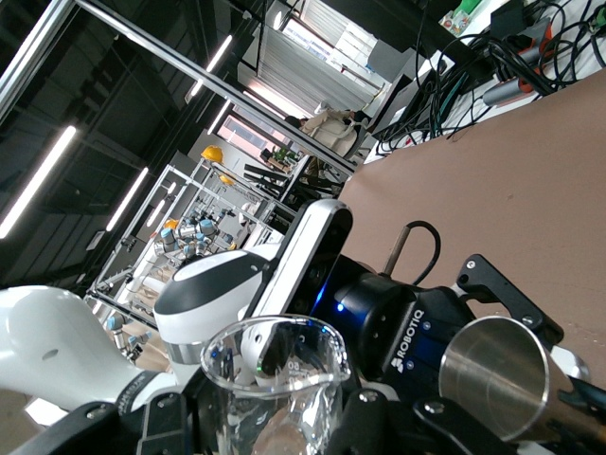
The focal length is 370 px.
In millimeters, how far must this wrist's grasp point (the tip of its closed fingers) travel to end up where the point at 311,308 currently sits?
76

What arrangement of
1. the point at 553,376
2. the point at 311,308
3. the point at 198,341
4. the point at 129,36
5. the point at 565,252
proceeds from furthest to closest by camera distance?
1. the point at 129,36
2. the point at 565,252
3. the point at 198,341
4. the point at 311,308
5. the point at 553,376

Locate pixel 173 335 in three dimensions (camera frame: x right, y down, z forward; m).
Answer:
(-0.108, 0.087, 0.300)

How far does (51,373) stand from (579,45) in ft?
2.58

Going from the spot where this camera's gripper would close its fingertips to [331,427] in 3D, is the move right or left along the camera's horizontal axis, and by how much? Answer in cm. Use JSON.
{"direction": "right", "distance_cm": 2.0}

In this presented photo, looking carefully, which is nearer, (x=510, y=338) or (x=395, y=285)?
(x=510, y=338)

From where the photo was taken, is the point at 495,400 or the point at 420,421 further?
the point at 495,400

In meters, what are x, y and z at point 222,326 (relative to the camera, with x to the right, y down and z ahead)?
(-0.068, 0.079, 0.297)

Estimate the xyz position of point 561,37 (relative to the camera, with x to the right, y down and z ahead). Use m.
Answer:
(0.414, -0.309, 0.586)

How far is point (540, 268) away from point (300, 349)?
329 millimetres

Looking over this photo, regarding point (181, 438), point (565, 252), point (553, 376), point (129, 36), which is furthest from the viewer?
point (129, 36)

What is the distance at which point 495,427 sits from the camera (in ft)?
0.46

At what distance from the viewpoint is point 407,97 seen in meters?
1.11

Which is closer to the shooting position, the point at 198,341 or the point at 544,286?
the point at 198,341

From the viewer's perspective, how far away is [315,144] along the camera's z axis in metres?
1.36

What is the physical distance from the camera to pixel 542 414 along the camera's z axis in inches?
5.01

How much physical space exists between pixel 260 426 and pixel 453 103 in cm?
91.8

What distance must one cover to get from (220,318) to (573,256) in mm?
331

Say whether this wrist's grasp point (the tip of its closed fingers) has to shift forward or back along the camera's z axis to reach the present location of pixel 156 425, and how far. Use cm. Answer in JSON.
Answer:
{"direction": "back", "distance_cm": 6.5}

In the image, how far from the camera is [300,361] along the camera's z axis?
0.498 feet

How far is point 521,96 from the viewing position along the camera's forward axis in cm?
60.2

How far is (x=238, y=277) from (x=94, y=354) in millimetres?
198

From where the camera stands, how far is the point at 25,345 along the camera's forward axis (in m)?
0.35

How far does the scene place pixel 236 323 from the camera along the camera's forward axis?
150mm

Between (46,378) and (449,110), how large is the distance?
2.929 feet

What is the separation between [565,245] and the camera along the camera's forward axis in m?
0.36

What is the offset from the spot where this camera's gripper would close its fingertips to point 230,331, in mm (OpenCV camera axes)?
(-20, -18, -15)
